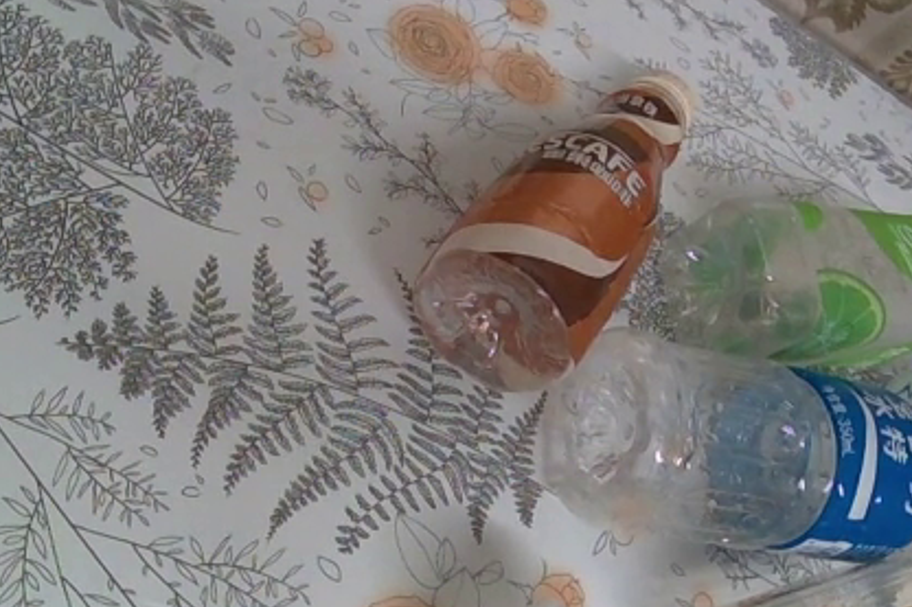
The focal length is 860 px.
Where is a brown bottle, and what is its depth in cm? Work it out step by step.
Pixel: (551, 231)
Opposite edges: (505, 175), (635, 276)
Size in the image = √((635 − 505)² + (276 − 175)²) = 165 px
True size ≈ 5.3 cm
Depth = focal length × true size ÷ size in the image = 860 × 5.3 ÷ 165 = 27.6 cm
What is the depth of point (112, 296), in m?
0.259
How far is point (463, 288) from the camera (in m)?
0.258
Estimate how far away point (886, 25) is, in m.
0.478
